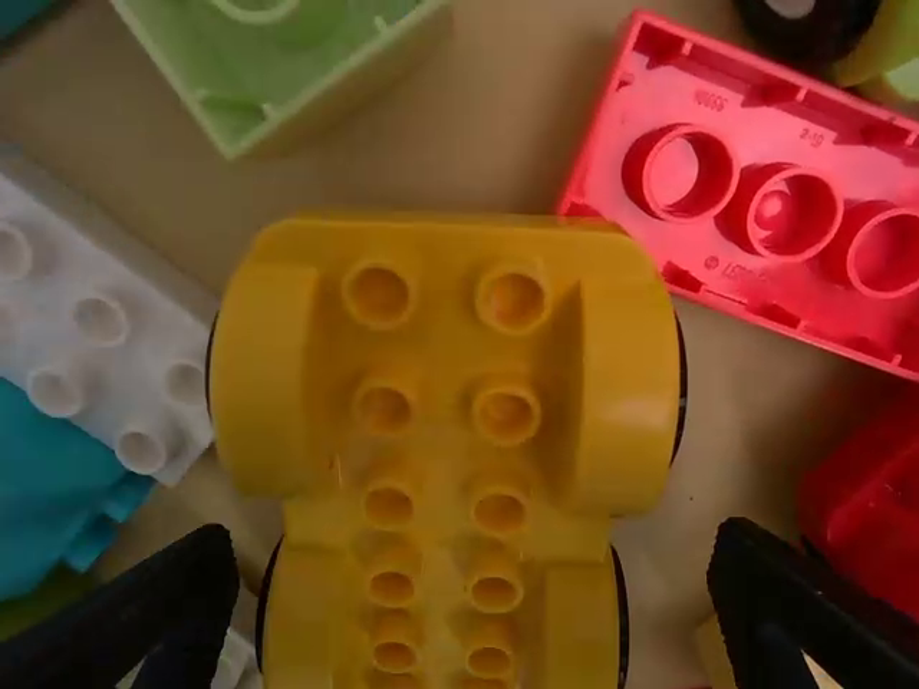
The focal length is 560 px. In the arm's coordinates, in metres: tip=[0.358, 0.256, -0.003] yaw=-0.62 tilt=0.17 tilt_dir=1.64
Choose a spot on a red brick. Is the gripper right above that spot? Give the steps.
Red brick: at (776, 194)
Going straight down, the gripper lands at: (474, 553)
Error right in the image ≈ 0.043 m
Error up in the image ≈ 0.058 m
Image right, in the arm's axes = (cos(yaw), sin(yaw)) = (cos(-0.62), sin(-0.62)) = (0.814, -0.581)
Image up, in the arm's axes = (-sin(yaw), cos(yaw)) = (0.581, 0.814)
Move = error right × image right + error up × image up = 0.043 × (0.814, -0.581) + 0.058 × (0.581, 0.814) = (0.069, 0.022) m
Target = tip + move = (0.358, 0.256) + (0.069, 0.022) = (0.427, 0.278) m
Length of the move = √(0.069² + 0.022²) = 0.072 m
Lined up (within 0.02 m)? 0.072 ≥ 0.02, so no
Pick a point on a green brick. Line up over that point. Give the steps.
Green brick: at (274, 65)
Going straight down, the gripper lands at: (474, 553)
Error right in the image ≈ -0.027 m
Error up in the image ≈ 0.075 m
Image right, in the arm's axes = (cos(yaw), sin(yaw)) = (cos(-0.62), sin(-0.62)) = (0.814, -0.581)
Image up, in the arm's axes = (-sin(yaw), cos(yaw)) = (0.581, 0.814)
Move = error right × image right + error up × image up = -0.027 × (0.814, -0.581) + 0.075 × (0.581, 0.814) = (0.022, 0.077) m
Target = tip + move = (0.358, 0.256) + (0.022, 0.077) = (0.380, 0.333) m
Length of the move = √(0.022² + 0.077²) = 0.080 m
Lined up before the move (within 0.02 m)? 0.080 ≥ 0.02, so no
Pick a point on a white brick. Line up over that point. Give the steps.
White brick: at (101, 309)
Going straight down, the gripper lands at: (474, 553)
Error right in the image ≈ -0.061 m
Error up in the image ≈ 0.040 m
Image right, in the arm's axes = (cos(yaw), sin(yaw)) = (cos(-0.62), sin(-0.62)) = (0.814, -0.581)
Image up, in the arm's axes = (-sin(yaw), cos(yaw)) = (0.581, 0.814)
Move = error right × image right + error up × image up = -0.061 × (0.814, -0.581) + 0.040 × (0.581, 0.814) = (-0.026, 0.068) m
Target = tip + move = (0.358, 0.256) + (-0.026, 0.068) = (0.332, 0.324) m
Length of the move = √((-0.026)² + 0.068²) = 0.073 m
Lined up before the move (within 0.02 m)? 0.073 ≥ 0.02, so no
